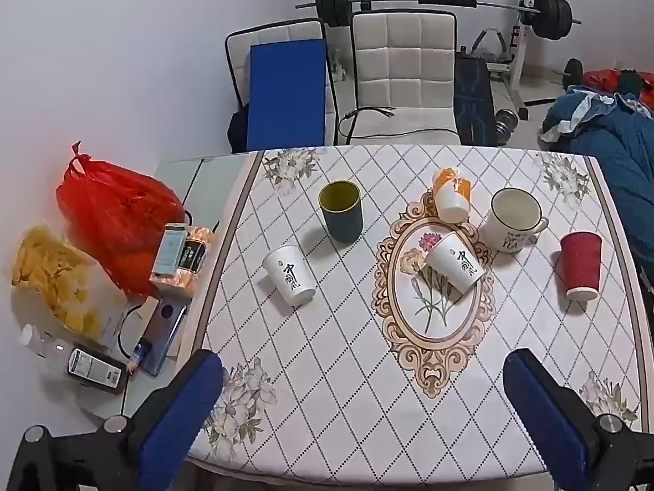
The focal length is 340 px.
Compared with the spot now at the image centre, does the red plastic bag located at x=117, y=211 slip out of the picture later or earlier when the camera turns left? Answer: later
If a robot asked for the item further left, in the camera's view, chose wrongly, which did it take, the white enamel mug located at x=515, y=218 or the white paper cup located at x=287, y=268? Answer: the white enamel mug
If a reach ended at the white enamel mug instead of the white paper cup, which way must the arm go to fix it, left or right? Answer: left
